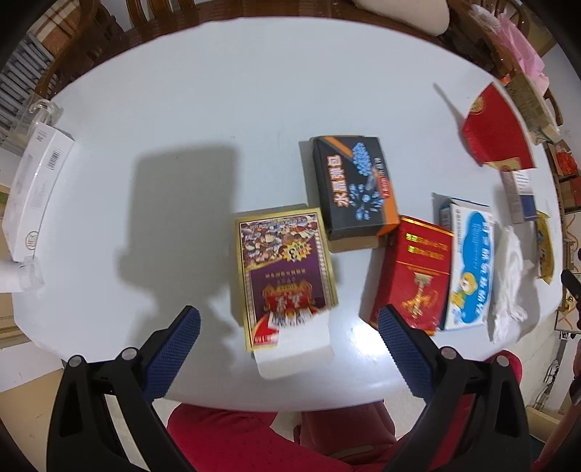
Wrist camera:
For this image, is the camera closer to point column 374, row 222 or not, when compared with point column 181, row 175?

Yes.

Need depth of point column 374, row 370 from the camera. (Unit: centimeters)

16.5 centimetres.

Would you say point column 410, row 236 is behind point column 423, row 138, depth-wise, from the camera's view?

No.

please estimate depth for point column 315, row 92
(Unit: centimeters)

18.2 centimetres.

What's the camera's distance to point column 148, row 172? (Unit: centimeters)

17.3 centimetres.

Estimate, in the real 3D scene, the distance from point column 423, row 138 to point column 181, row 175. (Unit: centimeters)

23.8 centimetres.

